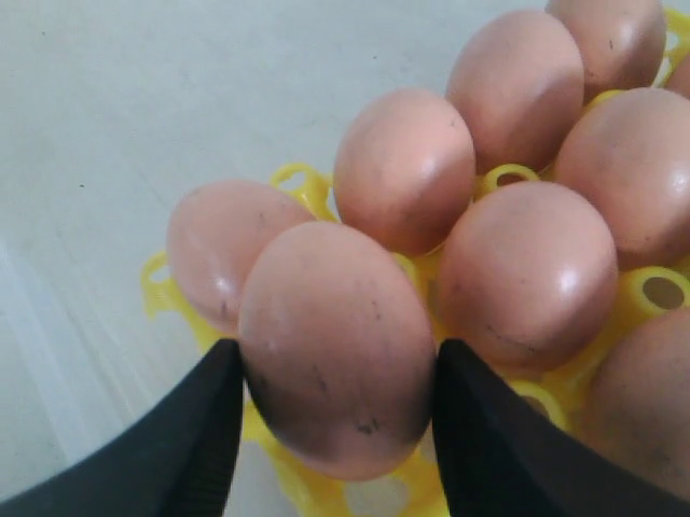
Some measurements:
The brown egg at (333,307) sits 2.8 centimetres from the gripper's fingertips.
